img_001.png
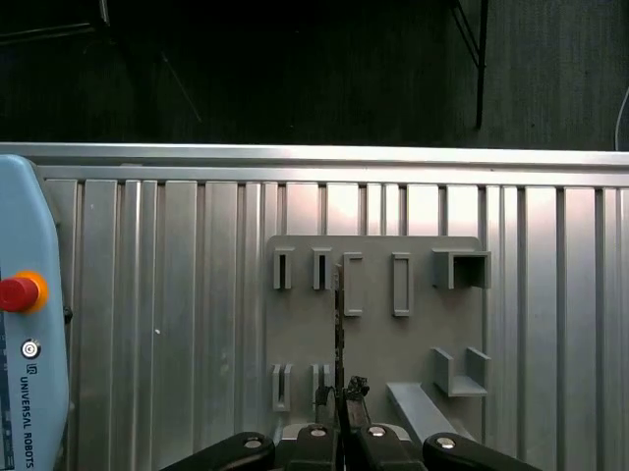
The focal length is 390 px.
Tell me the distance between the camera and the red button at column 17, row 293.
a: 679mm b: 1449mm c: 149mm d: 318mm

d

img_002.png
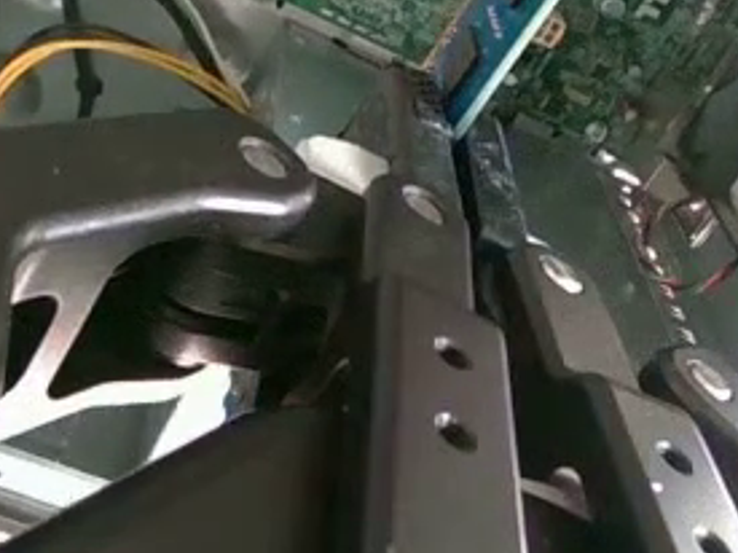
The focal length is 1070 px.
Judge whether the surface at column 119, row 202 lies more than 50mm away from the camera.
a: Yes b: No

a

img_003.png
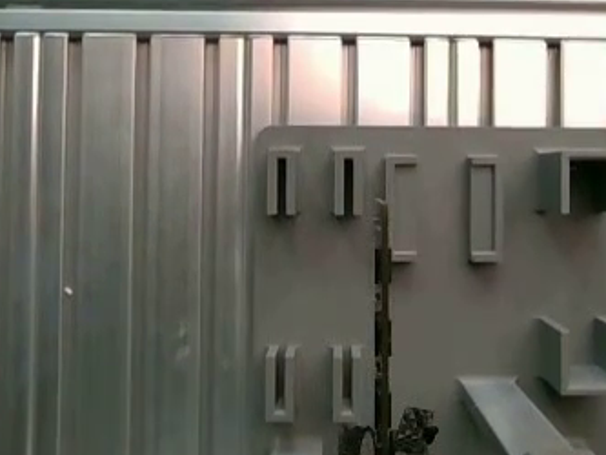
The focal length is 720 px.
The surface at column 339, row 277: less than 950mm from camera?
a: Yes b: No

a

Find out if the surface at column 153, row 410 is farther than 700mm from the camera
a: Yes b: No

b

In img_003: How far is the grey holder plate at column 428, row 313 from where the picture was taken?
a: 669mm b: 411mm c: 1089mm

b

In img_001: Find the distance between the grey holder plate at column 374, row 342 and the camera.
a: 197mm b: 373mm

b

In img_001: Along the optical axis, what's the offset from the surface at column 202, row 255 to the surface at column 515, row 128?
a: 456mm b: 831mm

b

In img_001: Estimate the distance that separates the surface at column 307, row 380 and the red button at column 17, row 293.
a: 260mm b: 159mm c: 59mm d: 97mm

a

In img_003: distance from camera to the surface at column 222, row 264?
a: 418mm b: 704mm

a

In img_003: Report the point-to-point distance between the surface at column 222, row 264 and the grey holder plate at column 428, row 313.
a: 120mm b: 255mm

a

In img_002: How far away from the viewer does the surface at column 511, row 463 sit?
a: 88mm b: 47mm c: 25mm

a

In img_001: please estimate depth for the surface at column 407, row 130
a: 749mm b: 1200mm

b

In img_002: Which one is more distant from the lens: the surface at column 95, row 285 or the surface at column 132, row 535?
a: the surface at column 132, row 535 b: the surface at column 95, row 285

b

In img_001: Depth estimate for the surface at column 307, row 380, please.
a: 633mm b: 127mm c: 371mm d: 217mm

c

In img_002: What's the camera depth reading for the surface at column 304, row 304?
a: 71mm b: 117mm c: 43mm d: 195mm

b

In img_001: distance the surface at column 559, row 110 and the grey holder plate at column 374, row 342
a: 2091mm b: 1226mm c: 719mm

b

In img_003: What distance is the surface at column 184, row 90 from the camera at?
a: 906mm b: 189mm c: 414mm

c

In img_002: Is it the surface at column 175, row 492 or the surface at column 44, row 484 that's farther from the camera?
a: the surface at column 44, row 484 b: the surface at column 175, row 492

a

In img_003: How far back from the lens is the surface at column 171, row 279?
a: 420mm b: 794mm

a

